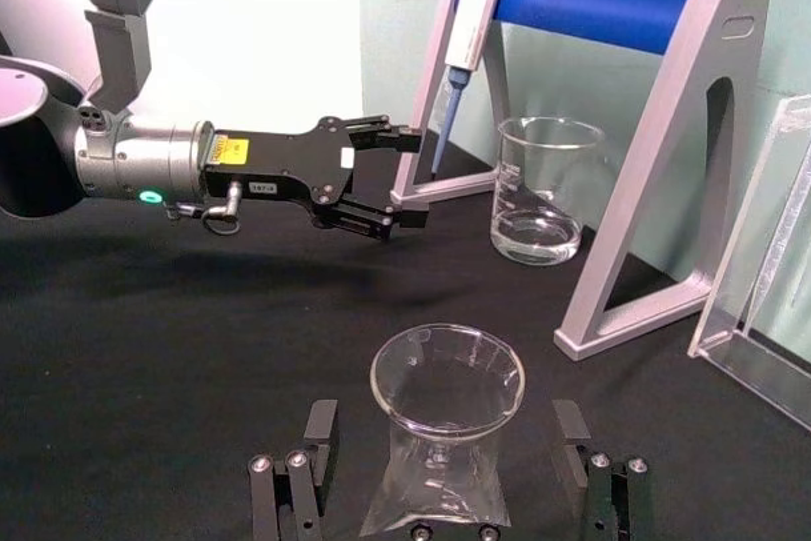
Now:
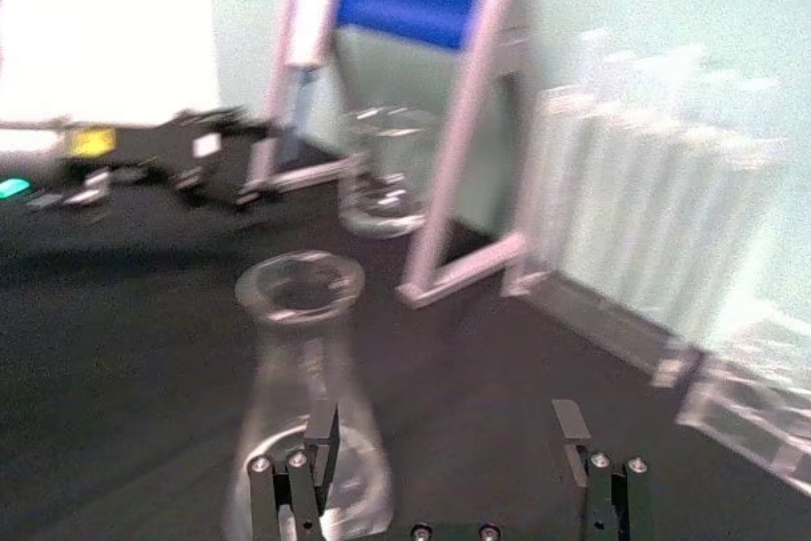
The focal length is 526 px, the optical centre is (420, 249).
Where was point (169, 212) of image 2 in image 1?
[305, 225]
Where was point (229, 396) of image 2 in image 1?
[347, 449]
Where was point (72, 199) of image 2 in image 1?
[205, 212]
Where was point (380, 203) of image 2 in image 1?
[533, 226]
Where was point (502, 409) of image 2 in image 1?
[688, 526]
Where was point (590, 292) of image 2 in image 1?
[805, 365]
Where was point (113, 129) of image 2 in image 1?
[253, 138]
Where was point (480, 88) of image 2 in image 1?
[686, 96]
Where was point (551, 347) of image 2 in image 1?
[755, 440]
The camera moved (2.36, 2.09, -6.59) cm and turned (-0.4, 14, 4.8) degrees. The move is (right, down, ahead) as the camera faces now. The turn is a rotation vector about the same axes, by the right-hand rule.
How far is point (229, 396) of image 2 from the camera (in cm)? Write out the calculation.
In image 1: (347, 449)
Lens distortion: small
With the camera's turn undone = (347, 449) rotated by (0.4, -14, -4.8) degrees = (228, 469)
Shift in y = 469 − 396 = 73 px
Pixels from centre = 469 − 249 = 220 px
Depth = (focal length × move down − pixels from centre × move ahead) ÷ shift = (526 × 2.09 − 220 × (-6.59)) ÷ 73 = (1099.34 − (-1449.8)) ÷ 73 = 2549.14 ÷ 73 = 34.9 cm
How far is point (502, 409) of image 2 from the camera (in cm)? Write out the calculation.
In image 1: (688, 526)
Lens distortion: small
With the camera's turn undone = (688, 526) rotated by (0.4, -14, -4.8) degrees = (560, 481)
Shift in y = 481 − 409 = 72 px
Pixels from centre = 481 − 249 = 232 px
Depth = (focal length × move down − pixels from centre × move ahead) ÷ shift = (526 × 2.09 − 232 × (-6.59)) ÷ 72 = (1099.34 − (-1528.88)) ÷ 72 = 2628.22 ÷ 72 = 36.5 cm
